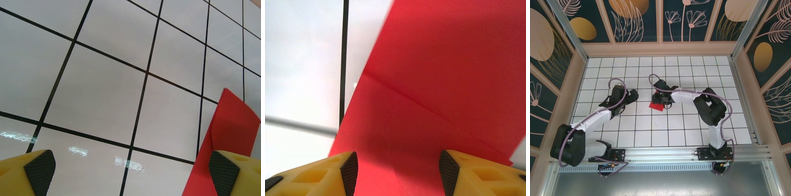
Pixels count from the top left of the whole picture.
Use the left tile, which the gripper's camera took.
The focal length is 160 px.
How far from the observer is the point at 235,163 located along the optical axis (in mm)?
72

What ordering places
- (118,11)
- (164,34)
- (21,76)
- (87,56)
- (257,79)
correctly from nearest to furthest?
(21,76) → (87,56) → (118,11) → (164,34) → (257,79)

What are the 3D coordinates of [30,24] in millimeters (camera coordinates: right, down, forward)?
(-108, -81, 173)

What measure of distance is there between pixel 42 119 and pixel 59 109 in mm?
18

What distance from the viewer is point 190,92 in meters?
0.243

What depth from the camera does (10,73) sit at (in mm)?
155

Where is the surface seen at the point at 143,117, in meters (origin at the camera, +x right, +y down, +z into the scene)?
(0.016, 0.023, 0.202)

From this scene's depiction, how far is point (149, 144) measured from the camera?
197 mm

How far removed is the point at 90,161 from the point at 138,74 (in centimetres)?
12.0

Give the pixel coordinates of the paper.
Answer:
[230, 126]

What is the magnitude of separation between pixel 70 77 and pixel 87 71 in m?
0.020

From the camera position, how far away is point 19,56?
0.162 m

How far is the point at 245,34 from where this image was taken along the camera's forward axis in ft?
1.132

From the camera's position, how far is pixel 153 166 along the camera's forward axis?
0.193m

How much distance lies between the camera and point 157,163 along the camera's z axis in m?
0.196

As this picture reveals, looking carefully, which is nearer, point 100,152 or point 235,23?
point 100,152

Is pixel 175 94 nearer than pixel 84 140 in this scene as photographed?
No

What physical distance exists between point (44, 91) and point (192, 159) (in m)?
0.201
